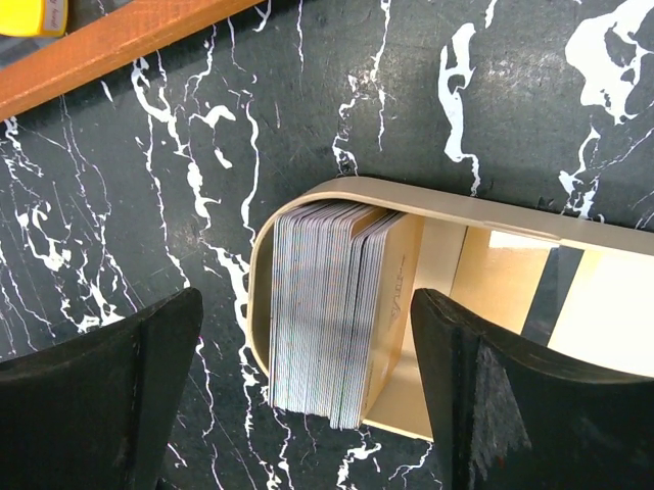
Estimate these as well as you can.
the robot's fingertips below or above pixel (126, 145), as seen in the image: below
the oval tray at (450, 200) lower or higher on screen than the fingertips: higher
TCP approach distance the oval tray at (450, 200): 0.028 m
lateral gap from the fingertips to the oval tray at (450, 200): 0.055 m right
